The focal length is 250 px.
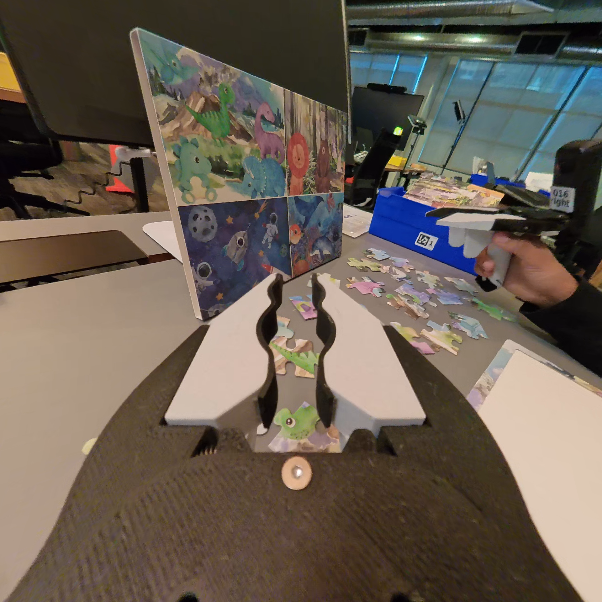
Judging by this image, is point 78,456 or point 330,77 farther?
point 330,77

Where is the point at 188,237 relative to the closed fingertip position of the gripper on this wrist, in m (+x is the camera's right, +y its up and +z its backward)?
(-0.099, 0.042, -0.071)

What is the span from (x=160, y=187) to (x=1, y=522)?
3390 millimetres

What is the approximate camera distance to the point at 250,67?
278 millimetres

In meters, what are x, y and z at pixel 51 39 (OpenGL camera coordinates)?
(-0.157, 0.165, -0.159)

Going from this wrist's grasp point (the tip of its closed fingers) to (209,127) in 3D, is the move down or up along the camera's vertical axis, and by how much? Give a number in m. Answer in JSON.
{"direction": "up", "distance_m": 0.136}

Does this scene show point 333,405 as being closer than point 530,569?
No

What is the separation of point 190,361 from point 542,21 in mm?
6150

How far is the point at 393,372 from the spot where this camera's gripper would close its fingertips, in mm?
89

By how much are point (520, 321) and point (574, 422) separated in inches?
8.10

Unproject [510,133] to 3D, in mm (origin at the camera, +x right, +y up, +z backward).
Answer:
(4140, 3309, -4996)

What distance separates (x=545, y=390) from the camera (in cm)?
27.8

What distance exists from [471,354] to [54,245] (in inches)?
20.81

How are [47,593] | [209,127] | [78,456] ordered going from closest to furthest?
[47,593] → [78,456] → [209,127]

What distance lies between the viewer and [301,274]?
38.8 centimetres

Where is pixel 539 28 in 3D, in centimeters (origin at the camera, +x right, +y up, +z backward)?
(365.2, 417.0, -386.8)

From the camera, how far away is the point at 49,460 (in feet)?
0.468

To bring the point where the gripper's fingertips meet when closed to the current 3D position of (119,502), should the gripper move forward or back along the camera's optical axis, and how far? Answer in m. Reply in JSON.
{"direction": "back", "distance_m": 0.103}

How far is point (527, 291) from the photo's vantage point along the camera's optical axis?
0.369 meters

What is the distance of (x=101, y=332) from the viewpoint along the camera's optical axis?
0.726ft

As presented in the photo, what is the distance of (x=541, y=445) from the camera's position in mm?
218

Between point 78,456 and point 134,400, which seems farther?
point 78,456

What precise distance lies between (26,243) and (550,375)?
2.135 ft

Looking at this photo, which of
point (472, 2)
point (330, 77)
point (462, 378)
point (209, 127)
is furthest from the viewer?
point (472, 2)

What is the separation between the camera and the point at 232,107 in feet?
0.759

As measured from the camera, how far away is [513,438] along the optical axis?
21.8cm

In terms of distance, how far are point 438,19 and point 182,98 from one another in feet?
20.603
